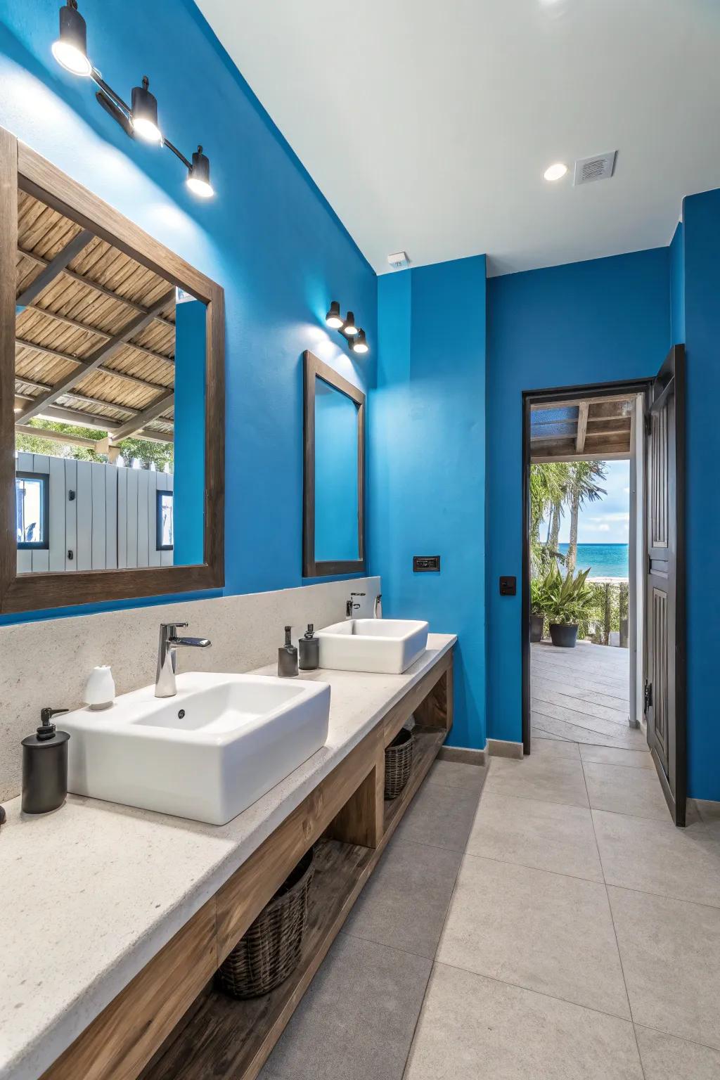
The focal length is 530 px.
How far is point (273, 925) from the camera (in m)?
1.192
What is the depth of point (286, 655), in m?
1.801
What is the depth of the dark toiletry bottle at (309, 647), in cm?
204.7
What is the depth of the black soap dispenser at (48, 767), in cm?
95.9
